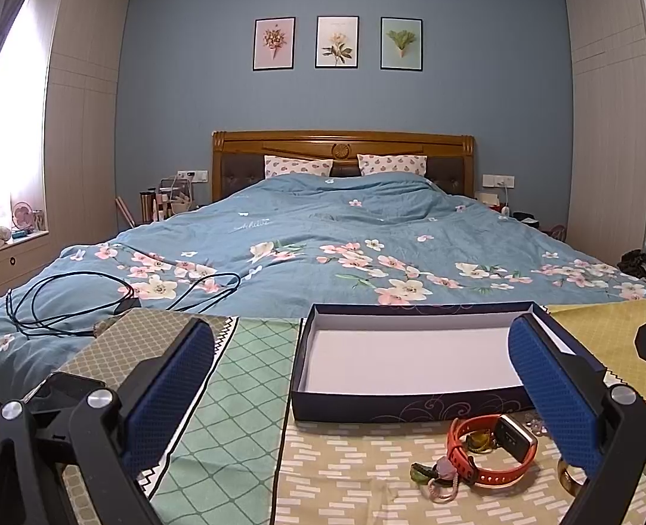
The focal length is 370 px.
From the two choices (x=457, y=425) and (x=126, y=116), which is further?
(x=126, y=116)

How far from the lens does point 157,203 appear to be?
7.813ft

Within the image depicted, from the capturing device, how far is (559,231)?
242.4cm

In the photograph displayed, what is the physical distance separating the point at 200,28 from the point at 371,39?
4.285ft

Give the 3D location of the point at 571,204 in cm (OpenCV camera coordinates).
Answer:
(190.4, -39.5, 233.3)

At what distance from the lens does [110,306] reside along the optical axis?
0.690 meters

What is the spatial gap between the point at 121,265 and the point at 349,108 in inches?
75.18

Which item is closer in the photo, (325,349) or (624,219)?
(325,349)

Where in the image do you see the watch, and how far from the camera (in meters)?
(487, 448), 0.246 meters

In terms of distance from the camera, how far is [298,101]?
7.738 ft

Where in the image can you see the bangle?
[568,478]

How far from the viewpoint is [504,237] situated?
50.47 inches

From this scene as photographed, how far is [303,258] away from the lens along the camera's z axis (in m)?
0.874

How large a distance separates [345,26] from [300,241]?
1944mm

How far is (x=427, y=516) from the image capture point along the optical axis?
0.630ft

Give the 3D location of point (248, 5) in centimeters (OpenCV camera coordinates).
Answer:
(-60.5, -184.9, 218.2)

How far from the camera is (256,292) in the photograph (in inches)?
27.90

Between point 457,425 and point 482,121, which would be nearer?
point 457,425

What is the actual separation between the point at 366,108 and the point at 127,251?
1873mm
